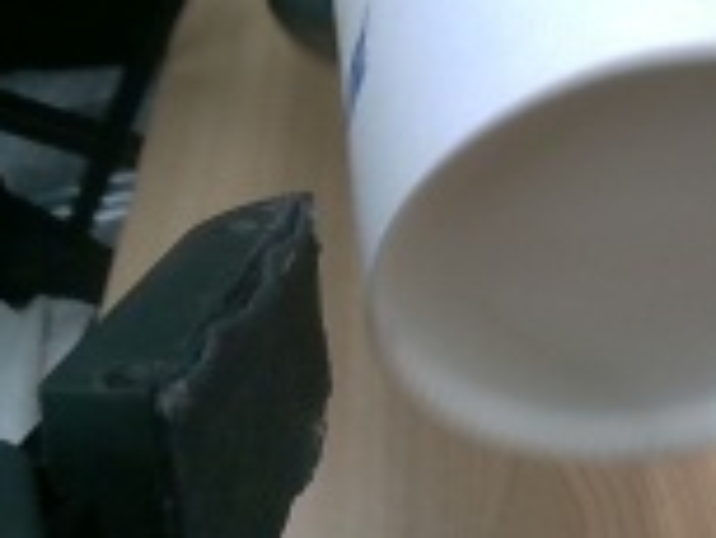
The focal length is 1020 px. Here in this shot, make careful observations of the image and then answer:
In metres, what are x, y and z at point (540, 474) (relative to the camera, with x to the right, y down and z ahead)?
(0.043, 0.048, 0.238)

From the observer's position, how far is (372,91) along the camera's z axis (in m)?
0.086

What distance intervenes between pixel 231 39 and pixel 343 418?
19.0 centimetres

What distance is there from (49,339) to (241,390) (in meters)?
0.328

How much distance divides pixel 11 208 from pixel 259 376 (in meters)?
0.369

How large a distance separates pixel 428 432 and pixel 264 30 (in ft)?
0.657

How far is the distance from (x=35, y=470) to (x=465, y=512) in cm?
17.7

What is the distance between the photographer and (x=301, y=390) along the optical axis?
0.091 m

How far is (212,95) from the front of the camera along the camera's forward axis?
0.383 m

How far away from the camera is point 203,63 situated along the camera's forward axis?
398mm

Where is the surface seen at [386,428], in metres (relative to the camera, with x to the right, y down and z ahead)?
(0.008, 0.040, 0.263)

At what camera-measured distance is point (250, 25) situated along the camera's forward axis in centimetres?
40.5

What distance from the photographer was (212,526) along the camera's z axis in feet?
0.250

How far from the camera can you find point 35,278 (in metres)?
0.421

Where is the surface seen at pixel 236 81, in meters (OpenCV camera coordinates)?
(-0.042, -0.068, 0.384)

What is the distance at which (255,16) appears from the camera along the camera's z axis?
40.7cm

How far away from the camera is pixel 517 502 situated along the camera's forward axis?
23.5 cm
